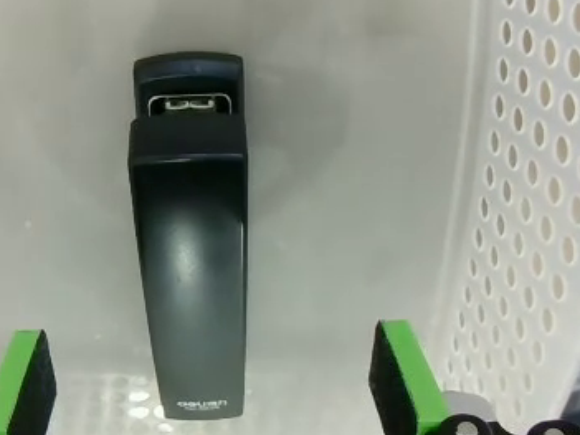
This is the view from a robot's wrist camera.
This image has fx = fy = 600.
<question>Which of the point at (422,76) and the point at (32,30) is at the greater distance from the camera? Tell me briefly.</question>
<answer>The point at (422,76), it's more distant.</answer>
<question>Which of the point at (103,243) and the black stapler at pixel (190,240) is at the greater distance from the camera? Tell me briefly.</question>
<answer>The point at (103,243), it's more distant.</answer>
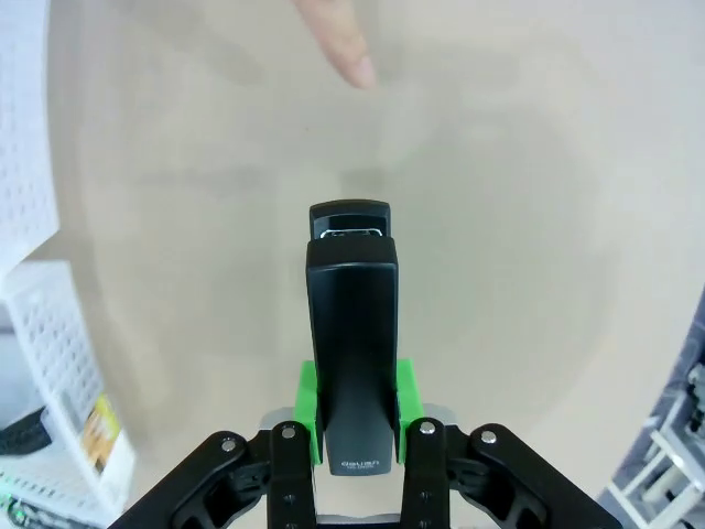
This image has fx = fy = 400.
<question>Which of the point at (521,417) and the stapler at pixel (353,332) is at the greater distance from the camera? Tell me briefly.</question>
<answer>The point at (521,417), it's more distant.</answer>
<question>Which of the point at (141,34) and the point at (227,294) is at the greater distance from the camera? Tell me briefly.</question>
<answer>The point at (227,294), it's more distant.</answer>
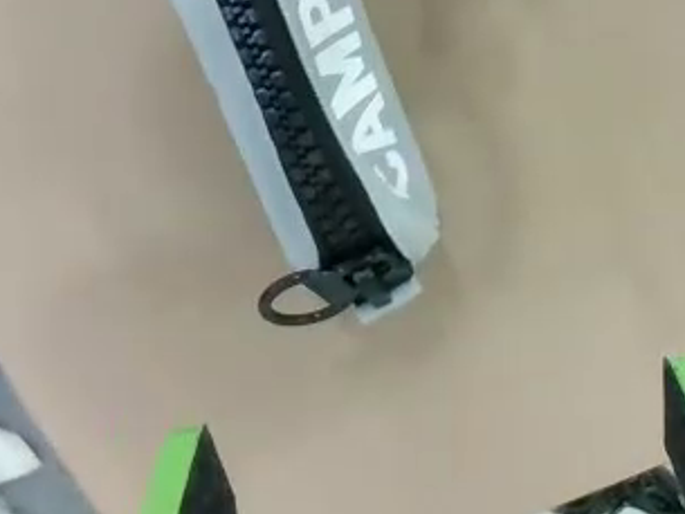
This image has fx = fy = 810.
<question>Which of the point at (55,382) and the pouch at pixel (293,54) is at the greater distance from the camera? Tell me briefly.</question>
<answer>The point at (55,382), it's more distant.</answer>
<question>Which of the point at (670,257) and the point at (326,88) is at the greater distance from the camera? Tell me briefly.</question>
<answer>The point at (670,257), it's more distant.</answer>
